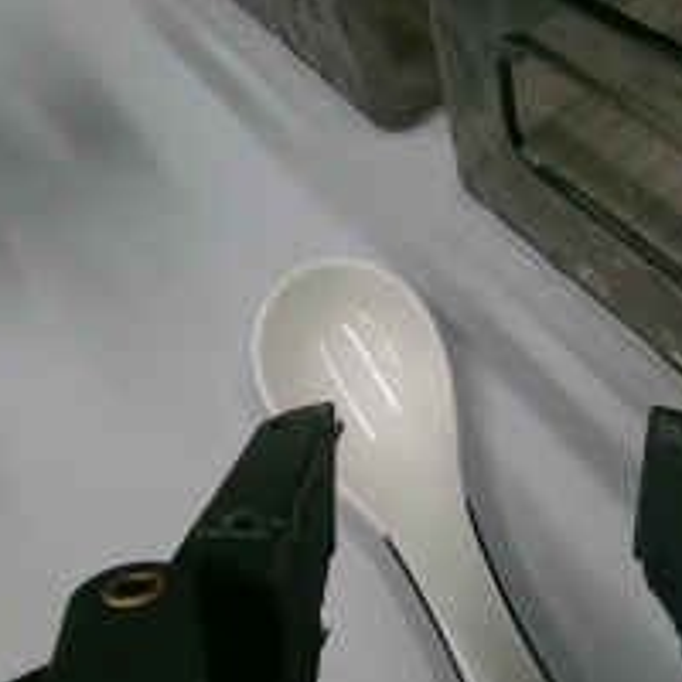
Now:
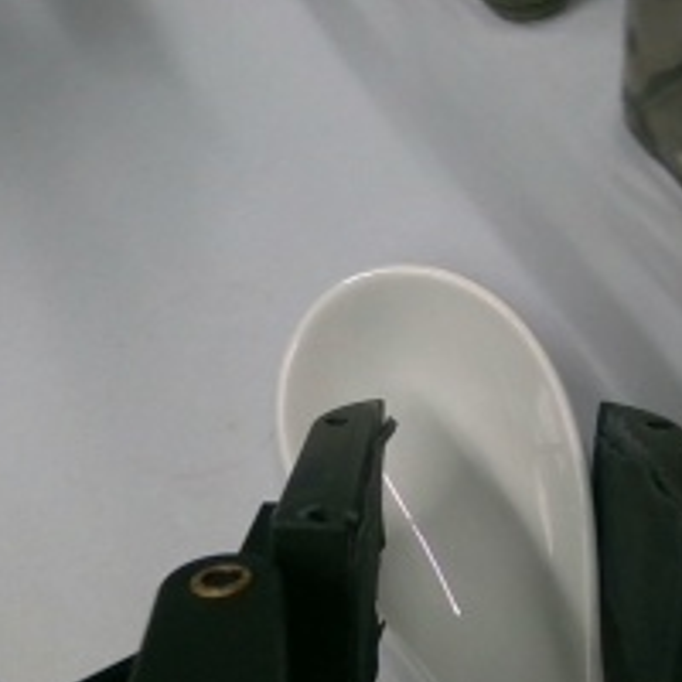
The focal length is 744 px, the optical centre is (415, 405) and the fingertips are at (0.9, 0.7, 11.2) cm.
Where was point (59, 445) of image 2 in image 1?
[88, 416]
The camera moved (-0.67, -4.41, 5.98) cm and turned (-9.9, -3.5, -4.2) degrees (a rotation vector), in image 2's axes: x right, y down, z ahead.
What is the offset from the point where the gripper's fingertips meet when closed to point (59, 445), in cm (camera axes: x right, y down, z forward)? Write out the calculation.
Same point in image 1: (88, 416)
Lens distortion: small
Corrected for the turn = (88, 416) rotated by (9.9, 3.5, 4.2) degrees = (141, 266)
Parallax in y = 266 − 445 = -179 px
Pixels from centre = 266 − 405 = -139 px
Depth = (focal length × move down − pixels from centre × move ahead) ÷ parallax = (744 × (-4.41) − (-139) × 5.98) ÷ (-179) = (-3281.04 − (-831.22)) ÷ (-179) = -2449.82 ÷ (-179) = 13.7 cm
Right of the camera = (x − centre x) × depth ÷ focal length = (59 − 415) × 13.7 ÷ 744 = -6.6 cm
Down from the camera = (y − centre y) × depth ÷ focal length = (445 − 405) × 13.7 ÷ 744 = 0.7 cm
Offset = (right, down, depth) − fingertips = (-6.6, 0.7, 13.7) − (0.9, 0.7, 11.2) = (-7.5, 0.0, 2.5) cm
Between the fingers? no
